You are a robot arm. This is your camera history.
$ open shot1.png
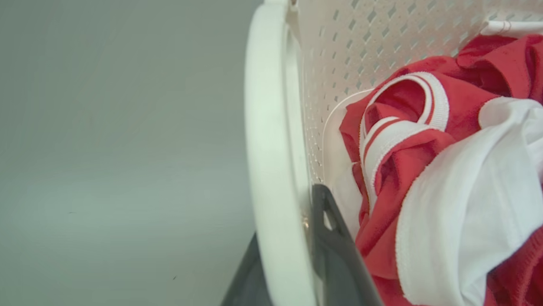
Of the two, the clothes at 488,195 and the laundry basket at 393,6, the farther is the laundry basket.
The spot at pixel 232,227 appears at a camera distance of 347 mm.
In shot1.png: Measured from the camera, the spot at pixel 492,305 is 126 mm away.
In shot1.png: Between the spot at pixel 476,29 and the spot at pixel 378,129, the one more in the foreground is the spot at pixel 378,129.
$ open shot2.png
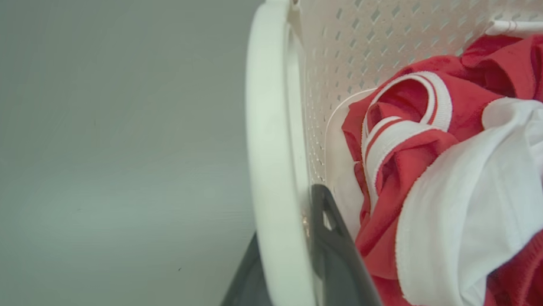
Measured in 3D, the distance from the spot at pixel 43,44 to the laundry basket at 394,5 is 464 mm.
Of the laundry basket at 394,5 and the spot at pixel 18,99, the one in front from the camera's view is the laundry basket at 394,5.
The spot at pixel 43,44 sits 426 mm from the camera.
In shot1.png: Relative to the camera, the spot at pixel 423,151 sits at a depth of 147 mm.
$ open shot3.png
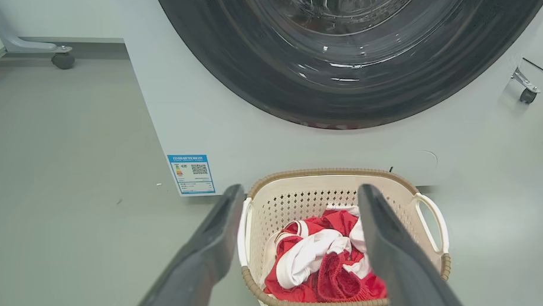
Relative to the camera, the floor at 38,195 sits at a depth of 695 mm.
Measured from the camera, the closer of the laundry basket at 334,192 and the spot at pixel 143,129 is the laundry basket at 334,192.
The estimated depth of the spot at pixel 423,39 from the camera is 417 mm.
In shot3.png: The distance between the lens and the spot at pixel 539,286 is 498 mm.
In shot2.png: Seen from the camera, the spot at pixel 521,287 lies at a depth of 116 mm.
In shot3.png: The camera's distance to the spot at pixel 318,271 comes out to 438 mm.
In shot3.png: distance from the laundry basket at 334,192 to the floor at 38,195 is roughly 685 mm
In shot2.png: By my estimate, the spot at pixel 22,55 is 423 mm from the camera.
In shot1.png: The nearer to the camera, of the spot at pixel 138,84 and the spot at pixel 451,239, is the spot at pixel 451,239.
